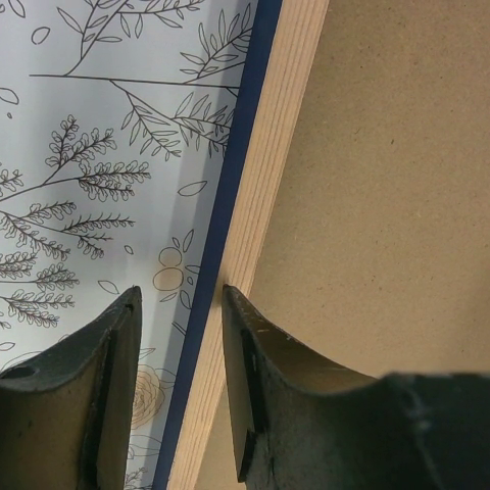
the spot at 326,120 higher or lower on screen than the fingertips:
Higher
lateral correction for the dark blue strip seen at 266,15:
Right
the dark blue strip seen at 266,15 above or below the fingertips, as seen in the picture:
Above
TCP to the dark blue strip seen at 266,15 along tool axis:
2 in
